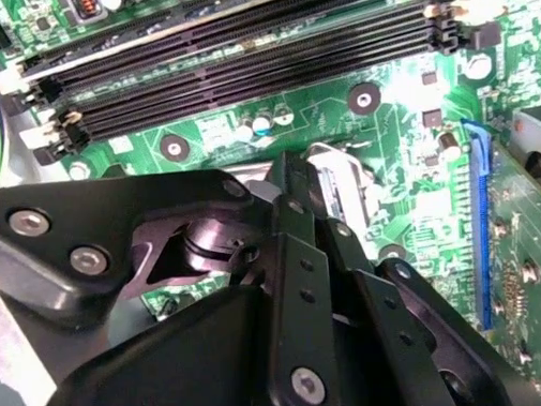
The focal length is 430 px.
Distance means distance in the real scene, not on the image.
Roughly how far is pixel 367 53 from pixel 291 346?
0.106m

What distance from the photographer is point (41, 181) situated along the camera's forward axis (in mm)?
193

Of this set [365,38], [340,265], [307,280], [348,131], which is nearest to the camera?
[307,280]

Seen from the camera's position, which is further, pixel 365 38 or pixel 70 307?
pixel 365 38

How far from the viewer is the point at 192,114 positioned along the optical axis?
15.6cm

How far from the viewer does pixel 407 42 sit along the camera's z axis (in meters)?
0.137

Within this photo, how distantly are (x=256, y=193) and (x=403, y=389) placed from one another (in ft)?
0.234

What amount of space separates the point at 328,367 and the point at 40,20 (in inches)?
5.79

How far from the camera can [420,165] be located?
16.8cm

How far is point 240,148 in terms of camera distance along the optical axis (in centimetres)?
16.8

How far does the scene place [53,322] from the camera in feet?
0.222

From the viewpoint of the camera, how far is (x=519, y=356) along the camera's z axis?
0.533ft

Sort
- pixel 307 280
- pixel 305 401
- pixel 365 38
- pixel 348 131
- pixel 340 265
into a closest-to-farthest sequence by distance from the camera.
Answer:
pixel 305 401 → pixel 307 280 → pixel 340 265 → pixel 365 38 → pixel 348 131

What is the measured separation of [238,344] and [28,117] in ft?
0.497

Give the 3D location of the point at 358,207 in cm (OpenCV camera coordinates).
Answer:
(3.6, 0.2, 17.5)

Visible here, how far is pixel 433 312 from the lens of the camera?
4.25 inches

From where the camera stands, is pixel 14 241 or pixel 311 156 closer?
pixel 14 241

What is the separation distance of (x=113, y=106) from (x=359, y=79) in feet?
0.297

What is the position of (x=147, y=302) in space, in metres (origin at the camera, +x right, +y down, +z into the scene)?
(-0.066, 0.053, 0.225)

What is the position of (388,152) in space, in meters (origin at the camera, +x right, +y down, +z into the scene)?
(0.046, -0.020, 0.165)

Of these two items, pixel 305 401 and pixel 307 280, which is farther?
pixel 307 280

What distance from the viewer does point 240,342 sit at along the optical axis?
0.240 ft

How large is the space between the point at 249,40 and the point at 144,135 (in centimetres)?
5.7
